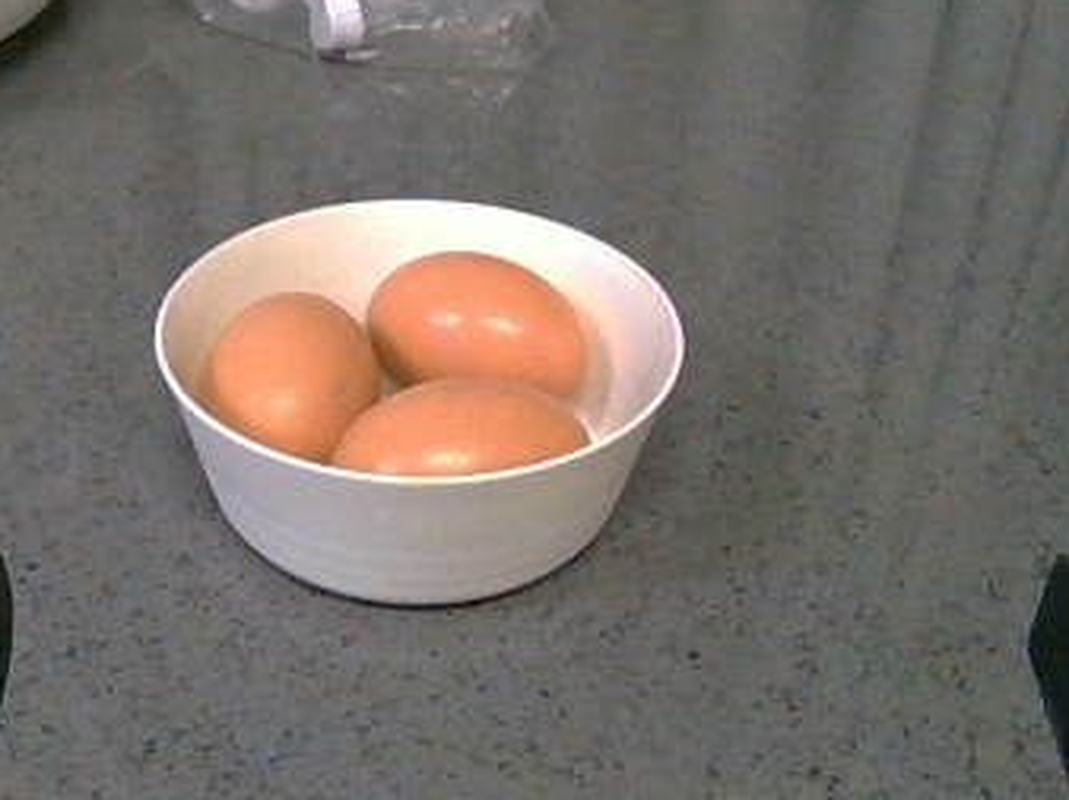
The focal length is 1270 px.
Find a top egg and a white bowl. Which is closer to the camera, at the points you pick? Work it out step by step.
Top egg: at (455, 309), depth ≈ 30.6 cm
White bowl: at (350, 531), depth ≈ 25.2 cm
Compare the depths: 25.2 < 30.6
Answer: white bowl
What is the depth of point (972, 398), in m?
0.35
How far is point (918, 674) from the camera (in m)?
0.26
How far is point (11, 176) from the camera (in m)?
0.46
